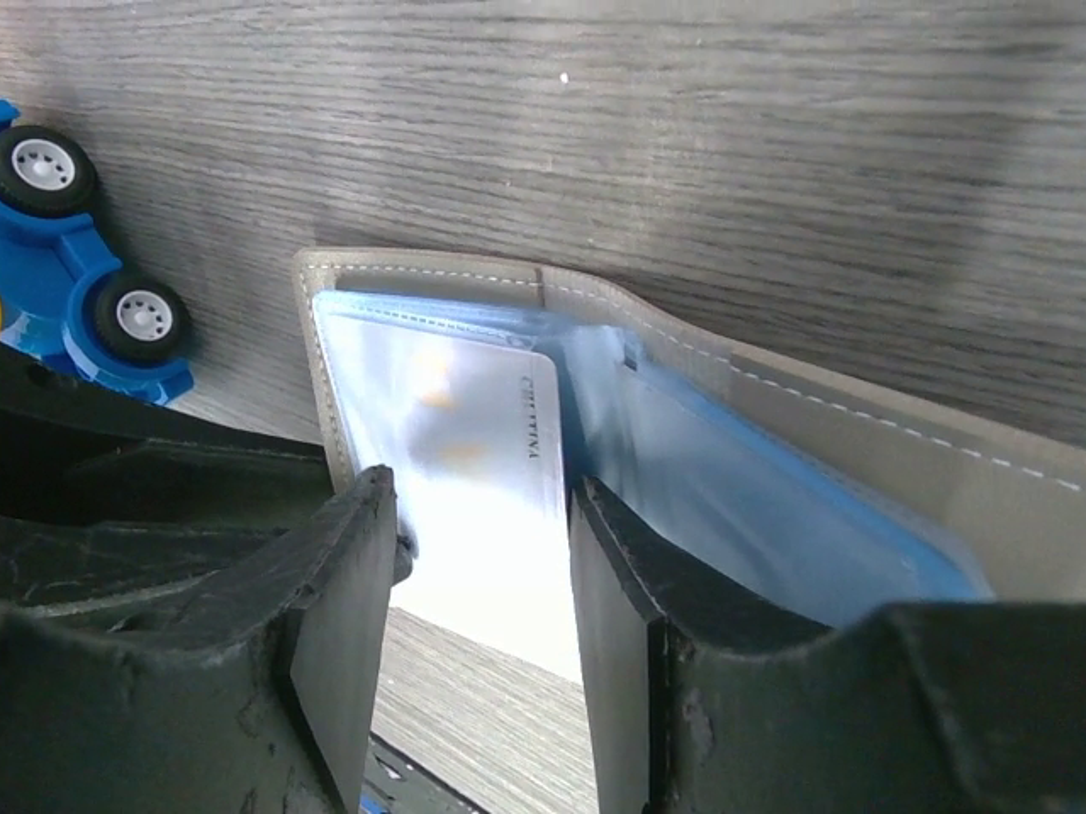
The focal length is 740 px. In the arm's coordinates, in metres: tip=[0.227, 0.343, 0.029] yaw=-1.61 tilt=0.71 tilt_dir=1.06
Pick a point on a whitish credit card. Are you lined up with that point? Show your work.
Whitish credit card: at (447, 399)
Going straight down, the gripper lands at: (479, 492)
Gap right in the picture ≈ -0.005 m
Gap up in the picture ≈ 0.023 m
Picture right, in the arm's axes = (cos(yaw), sin(yaw)) = (cos(-1.61), sin(-1.61)) = (-0.039, -0.999)
Picture up, in the arm's axes = (-sin(yaw), cos(yaw)) = (0.999, -0.039)
Move = gap right × picture right + gap up × picture up = -0.005 × (-0.039, -0.999) + 0.023 × (0.999, -0.039) = (0.023, 0.004) m
Target = tip + move = (0.227, 0.343) + (0.023, 0.004) = (0.250, 0.347) m
Distance to move = √(0.023² + 0.004²) = 0.023 m
Lined up (within 0.02 m)? 0.023 ≥ 0.02, so no
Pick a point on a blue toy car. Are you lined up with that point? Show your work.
Blue toy car: at (97, 321)
Going straight down, the gripper lands at: (479, 492)
Gap right in the picture ≈ -0.123 m
Gap up in the picture ≈ 0.007 m
Picture right, in the arm's axes = (cos(yaw), sin(yaw)) = (cos(-1.61), sin(-1.61)) = (-0.039, -0.999)
Picture up, in the arm's axes = (-sin(yaw), cos(yaw)) = (0.999, -0.039)
Move = gap right × picture right + gap up × picture up = -0.123 × (-0.039, -0.999) + 0.007 × (0.999, -0.039) = (0.012, 0.123) m
Target = tip + move = (0.227, 0.343) + (0.012, 0.123) = (0.239, 0.466) m
Distance to move = √(0.012² + 0.123²) = 0.124 m
Lined up (within 0.02 m)? 0.124 ≥ 0.02, so no
